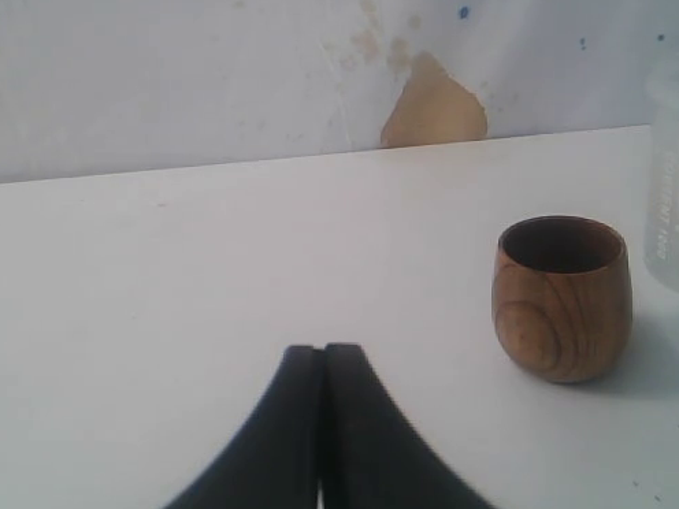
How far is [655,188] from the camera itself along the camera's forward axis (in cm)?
44.7

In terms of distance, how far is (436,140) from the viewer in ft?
2.29

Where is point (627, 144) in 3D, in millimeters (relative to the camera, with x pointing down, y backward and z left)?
(-105, -647, -271)

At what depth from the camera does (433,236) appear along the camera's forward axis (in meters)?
0.55

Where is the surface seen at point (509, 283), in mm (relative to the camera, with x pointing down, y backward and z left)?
(16, -372, -92)

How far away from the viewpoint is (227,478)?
7.6 centimetres

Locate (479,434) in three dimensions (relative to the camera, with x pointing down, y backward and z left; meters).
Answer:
(0.094, -0.370, -0.074)

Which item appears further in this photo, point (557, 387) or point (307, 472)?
point (557, 387)

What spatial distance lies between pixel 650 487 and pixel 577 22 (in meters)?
0.43

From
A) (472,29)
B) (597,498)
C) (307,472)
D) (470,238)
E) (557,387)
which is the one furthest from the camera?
(472,29)

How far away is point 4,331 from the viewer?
500mm

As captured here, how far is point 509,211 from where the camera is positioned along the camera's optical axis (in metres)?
0.56

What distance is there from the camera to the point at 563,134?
0.68 metres

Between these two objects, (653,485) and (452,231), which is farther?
(452,231)

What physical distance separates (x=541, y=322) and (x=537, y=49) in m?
0.36

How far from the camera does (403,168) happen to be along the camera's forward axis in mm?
660

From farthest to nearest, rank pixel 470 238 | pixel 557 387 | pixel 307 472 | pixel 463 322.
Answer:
pixel 470 238, pixel 463 322, pixel 557 387, pixel 307 472

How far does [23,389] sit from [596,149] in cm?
52.4

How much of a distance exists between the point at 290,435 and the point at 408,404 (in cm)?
27.3

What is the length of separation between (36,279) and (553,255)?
1.348 feet

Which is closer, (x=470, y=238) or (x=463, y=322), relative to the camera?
(x=463, y=322)

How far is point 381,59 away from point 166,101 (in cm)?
22.9

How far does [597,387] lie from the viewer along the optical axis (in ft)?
1.28
